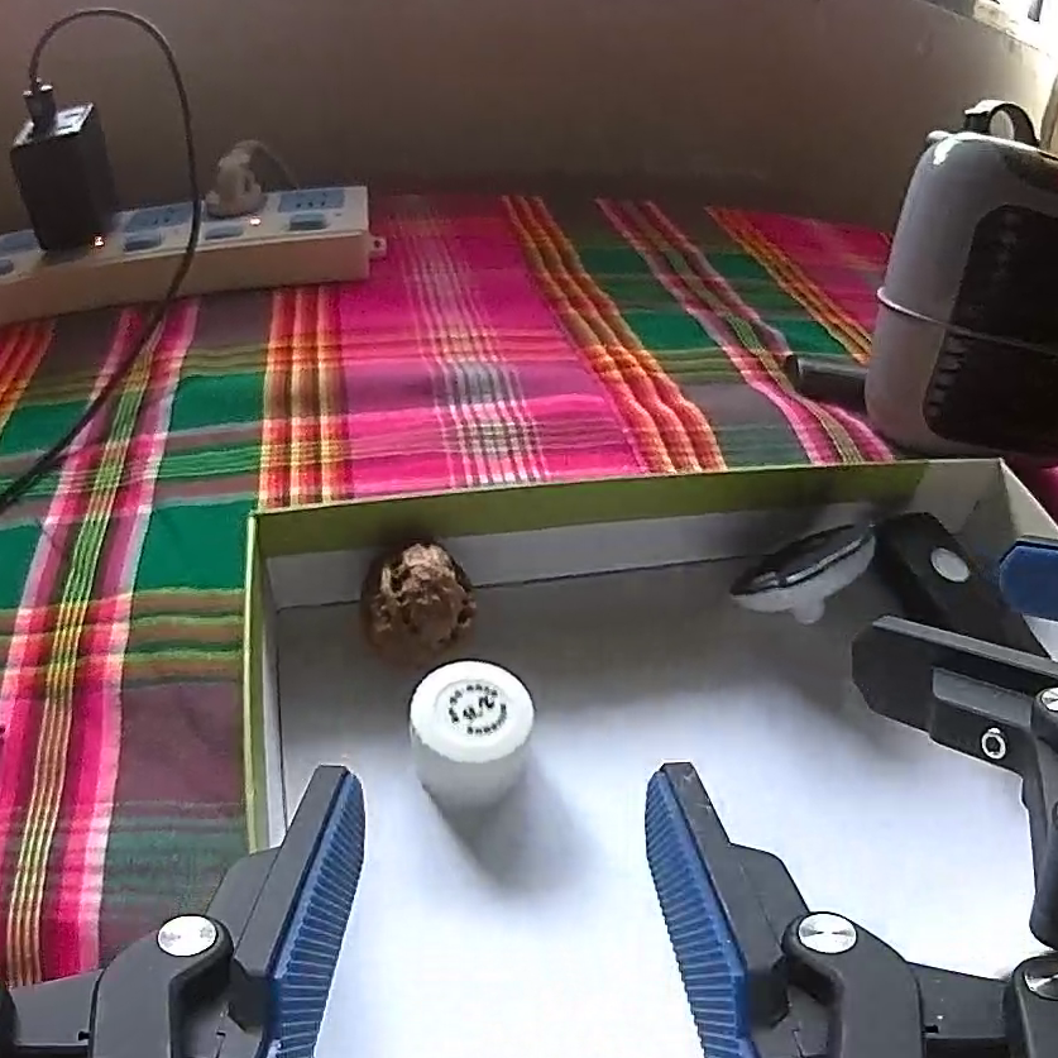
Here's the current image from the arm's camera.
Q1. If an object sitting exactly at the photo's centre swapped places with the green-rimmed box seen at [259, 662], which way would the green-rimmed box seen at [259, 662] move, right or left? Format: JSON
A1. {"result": "right"}

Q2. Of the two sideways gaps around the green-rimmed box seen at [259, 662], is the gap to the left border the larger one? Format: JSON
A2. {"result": "no"}

